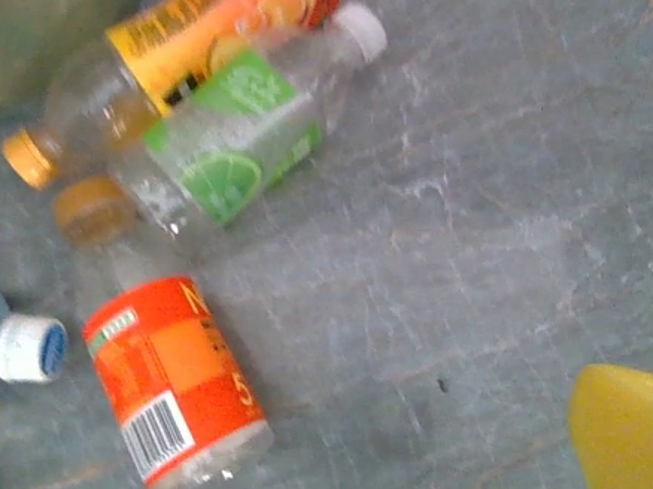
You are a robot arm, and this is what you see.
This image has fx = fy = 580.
Plotting raw top-origin pixel (x, y) centers on a standard y-up chart, which point sits nearer the chart's top, the orange-label bottle at pixel <219, 11> or the green-label bottle at pixel <236, 131>?
[1] the orange-label bottle
[2] the green-label bottle
=> [2] the green-label bottle
Turn the image upside down: which of the green-label bottle at pixel <236, 131> or the red-orange bottle at pixel <176, 385> would now appear higher?
[1] the green-label bottle
[2] the red-orange bottle
=> [2] the red-orange bottle
If something struck the red-orange bottle at pixel <176, 385> on its left as seen in the photo, would the red-orange bottle at pixel <176, 385> move toward the edge or the middle of the frame?
[1] the edge
[2] the middle
=> [2] the middle
